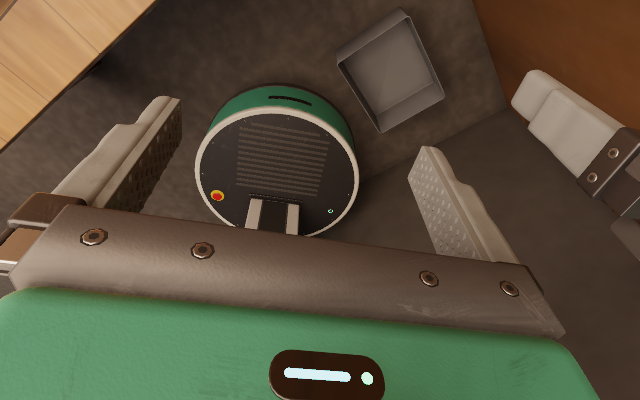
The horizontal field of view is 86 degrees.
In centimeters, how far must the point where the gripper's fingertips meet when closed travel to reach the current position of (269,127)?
94.1

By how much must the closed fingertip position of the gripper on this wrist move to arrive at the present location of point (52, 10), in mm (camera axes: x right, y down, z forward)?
(-350, -226, 297)

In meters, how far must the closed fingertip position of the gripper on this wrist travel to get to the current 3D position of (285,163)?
1.01

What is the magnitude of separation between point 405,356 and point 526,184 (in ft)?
3.83

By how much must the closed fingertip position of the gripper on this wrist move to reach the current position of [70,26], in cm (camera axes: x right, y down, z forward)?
(-33.6, -21.1, 30.9)

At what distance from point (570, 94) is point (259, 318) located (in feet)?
0.55

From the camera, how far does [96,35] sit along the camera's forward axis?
18.88 inches

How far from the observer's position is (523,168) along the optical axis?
1095 millimetres

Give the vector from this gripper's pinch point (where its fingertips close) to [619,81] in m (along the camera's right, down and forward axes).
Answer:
(0.497, -0.166, 0.399)

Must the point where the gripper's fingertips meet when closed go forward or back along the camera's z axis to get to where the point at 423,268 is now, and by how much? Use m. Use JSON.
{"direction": "back", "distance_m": 0.081}

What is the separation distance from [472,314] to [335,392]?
3.7cm

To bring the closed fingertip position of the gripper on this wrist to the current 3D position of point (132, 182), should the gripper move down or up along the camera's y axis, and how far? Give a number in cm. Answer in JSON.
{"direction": "down", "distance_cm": 2.2}

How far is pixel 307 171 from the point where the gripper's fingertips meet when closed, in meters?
1.02

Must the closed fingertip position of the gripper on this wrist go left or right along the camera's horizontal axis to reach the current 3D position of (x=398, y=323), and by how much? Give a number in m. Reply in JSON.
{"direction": "right", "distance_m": 0.023}

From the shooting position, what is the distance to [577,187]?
3.119ft

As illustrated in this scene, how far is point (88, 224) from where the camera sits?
2.74 inches

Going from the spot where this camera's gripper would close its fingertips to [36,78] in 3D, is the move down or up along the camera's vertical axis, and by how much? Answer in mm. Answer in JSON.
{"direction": "up", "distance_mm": 155}

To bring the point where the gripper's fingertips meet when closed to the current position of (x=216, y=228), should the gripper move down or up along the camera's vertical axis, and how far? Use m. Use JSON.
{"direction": "down", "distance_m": 0.034}

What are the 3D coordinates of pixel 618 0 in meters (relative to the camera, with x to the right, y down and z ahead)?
(0.410, -0.274, 0.472)

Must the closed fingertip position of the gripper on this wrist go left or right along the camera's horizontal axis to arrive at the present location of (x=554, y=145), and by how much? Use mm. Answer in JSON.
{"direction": "right", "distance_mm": 111}
